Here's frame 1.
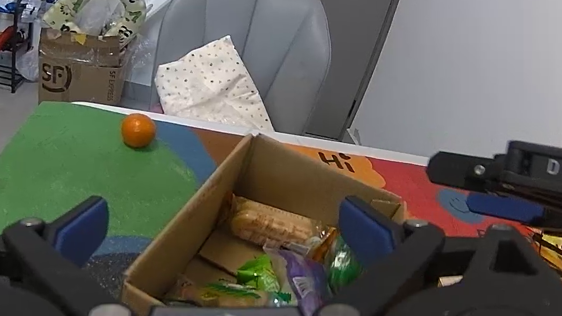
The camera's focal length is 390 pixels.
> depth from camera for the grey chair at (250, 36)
about 112.3 cm
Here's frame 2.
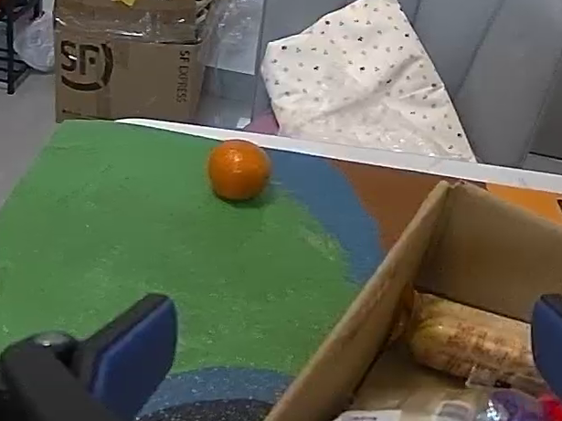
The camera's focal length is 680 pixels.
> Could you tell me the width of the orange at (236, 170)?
about 4.4 cm
